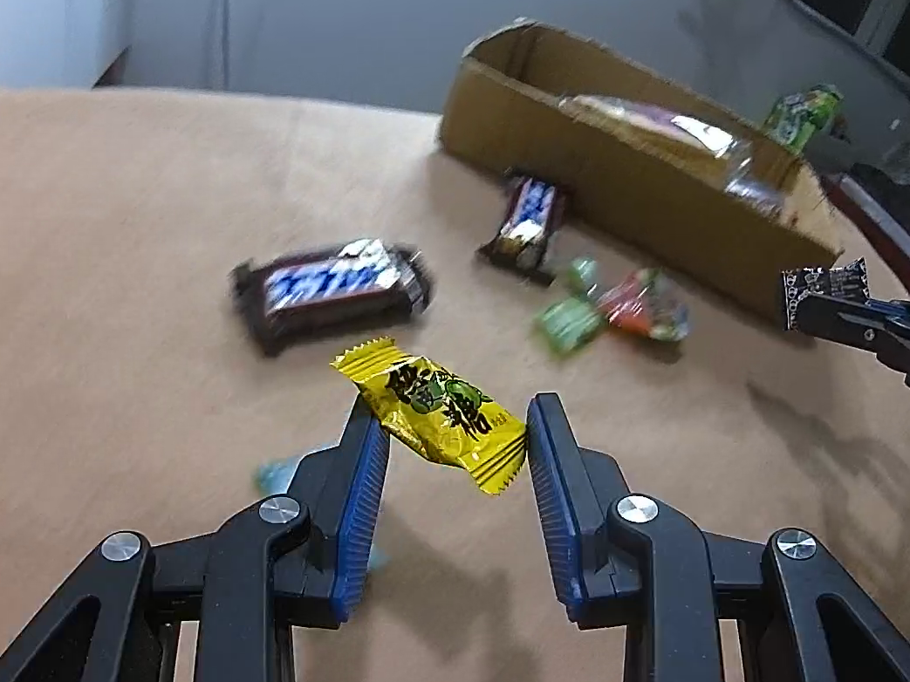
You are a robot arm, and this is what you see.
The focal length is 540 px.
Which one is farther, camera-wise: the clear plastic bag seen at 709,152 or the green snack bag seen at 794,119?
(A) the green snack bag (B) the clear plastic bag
(A)
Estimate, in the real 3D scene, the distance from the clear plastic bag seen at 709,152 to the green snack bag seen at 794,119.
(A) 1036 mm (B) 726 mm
(B)
